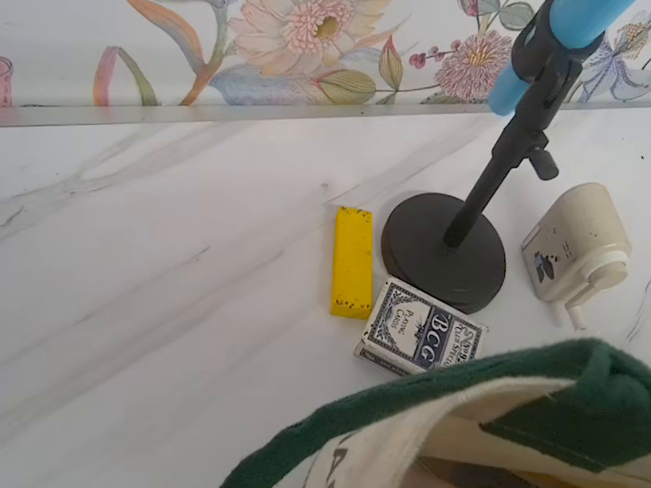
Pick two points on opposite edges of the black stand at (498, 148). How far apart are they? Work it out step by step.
Real size ≈ 18.9 cm
Opposite edges: (424, 291), (556, 38)
Size in pixels = √((556 − 424)² + (291 − 38)²) = 285 px
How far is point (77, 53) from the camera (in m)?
0.421
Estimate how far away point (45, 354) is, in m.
0.340
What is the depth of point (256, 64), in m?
0.479
